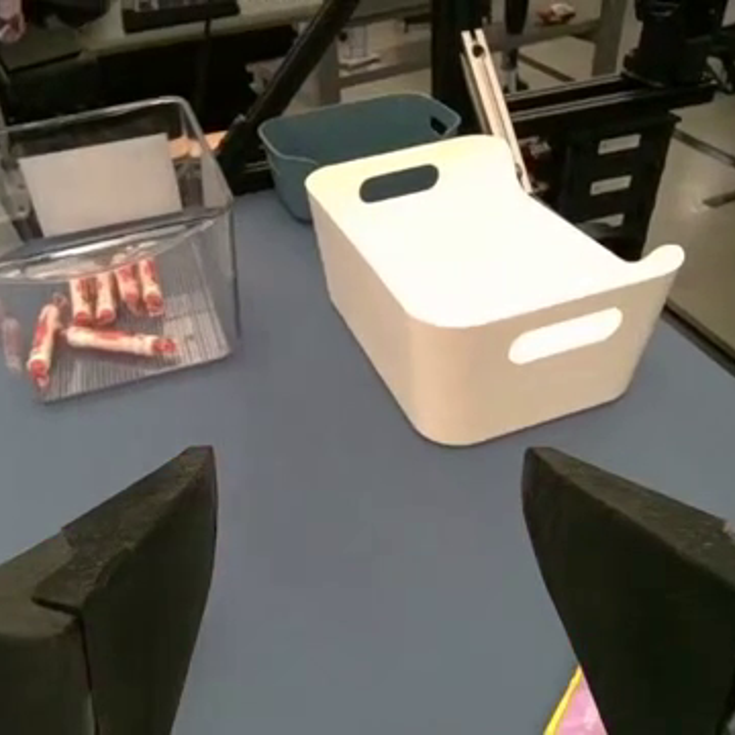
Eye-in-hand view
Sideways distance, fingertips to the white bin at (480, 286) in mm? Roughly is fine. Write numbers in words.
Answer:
right by one hundred millimetres
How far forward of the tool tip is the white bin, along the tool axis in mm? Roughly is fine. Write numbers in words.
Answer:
three hundred thirty-four millimetres
